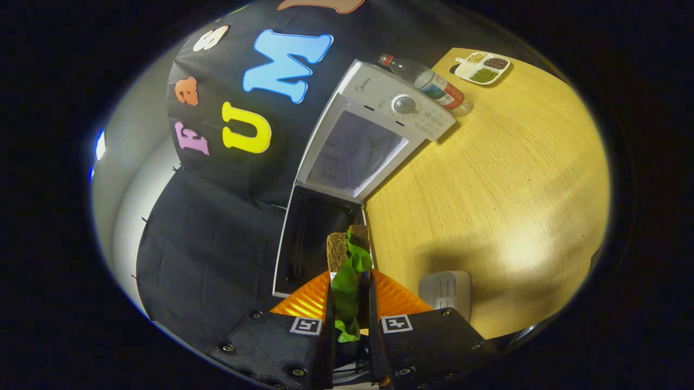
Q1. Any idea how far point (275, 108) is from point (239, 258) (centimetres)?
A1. Best guess: 95.8 cm.

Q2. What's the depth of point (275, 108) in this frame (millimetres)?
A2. 582 mm from the camera.

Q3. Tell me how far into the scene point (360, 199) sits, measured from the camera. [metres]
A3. Depth: 0.558 m.

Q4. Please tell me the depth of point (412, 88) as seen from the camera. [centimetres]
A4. Roughly 22.7 cm.

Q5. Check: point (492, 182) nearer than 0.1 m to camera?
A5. Nope

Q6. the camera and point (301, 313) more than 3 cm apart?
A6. Yep

